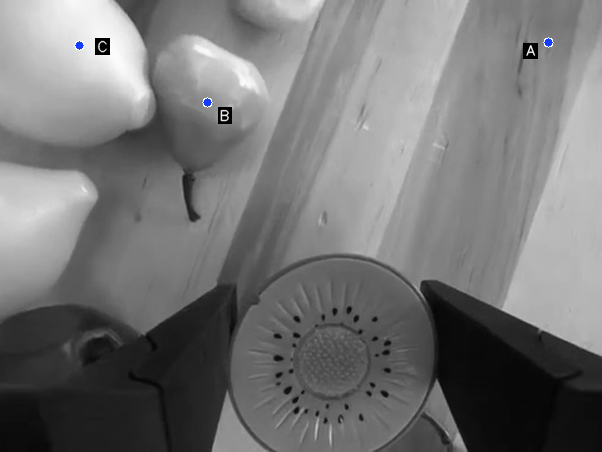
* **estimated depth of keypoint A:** 13.2 cm
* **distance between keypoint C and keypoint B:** 3.0 cm
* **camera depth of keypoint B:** 10.1 cm
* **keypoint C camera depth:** 8.9 cm
